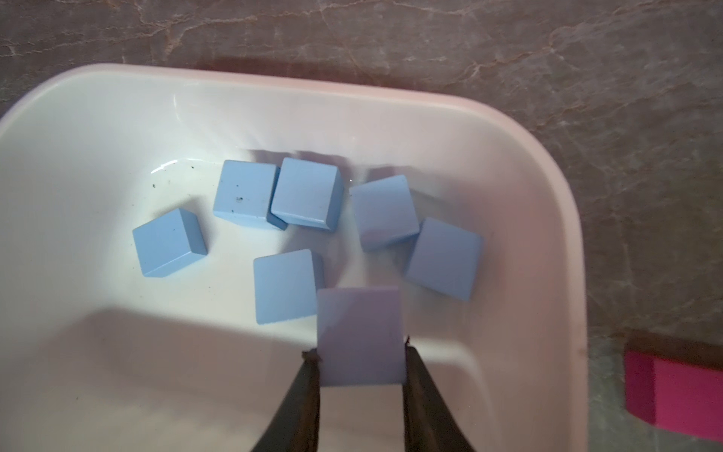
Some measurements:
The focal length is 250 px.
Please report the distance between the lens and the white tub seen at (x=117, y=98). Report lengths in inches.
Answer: 4.9 inches
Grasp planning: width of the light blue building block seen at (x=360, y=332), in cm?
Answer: 3.0 centimetres
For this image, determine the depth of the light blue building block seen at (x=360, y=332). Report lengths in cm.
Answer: 8.8 centimetres
